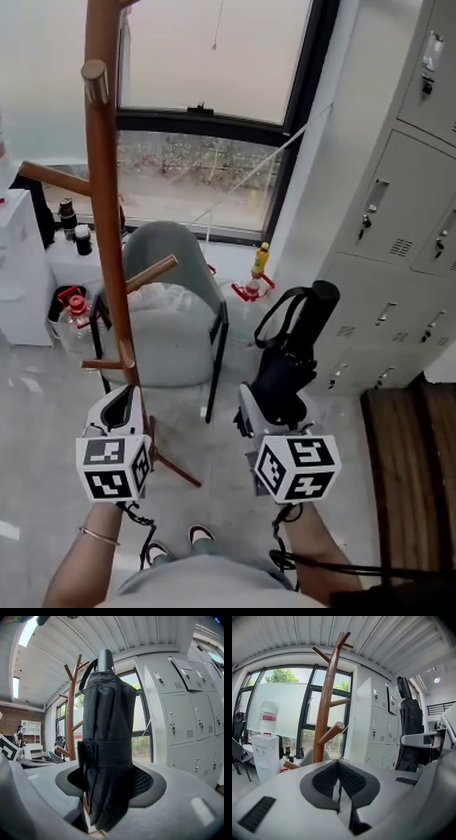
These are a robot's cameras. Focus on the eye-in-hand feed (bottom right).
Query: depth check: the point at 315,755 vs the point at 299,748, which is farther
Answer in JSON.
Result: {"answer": "point at 299,748"}
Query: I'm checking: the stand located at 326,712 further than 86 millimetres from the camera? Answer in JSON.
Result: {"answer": true}
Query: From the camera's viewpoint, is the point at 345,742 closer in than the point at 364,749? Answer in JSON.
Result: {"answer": false}
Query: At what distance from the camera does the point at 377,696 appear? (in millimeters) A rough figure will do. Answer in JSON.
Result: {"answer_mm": 780}
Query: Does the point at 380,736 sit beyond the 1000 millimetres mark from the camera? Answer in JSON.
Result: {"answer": false}
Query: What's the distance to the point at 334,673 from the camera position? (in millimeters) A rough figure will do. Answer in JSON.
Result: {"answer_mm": 178}
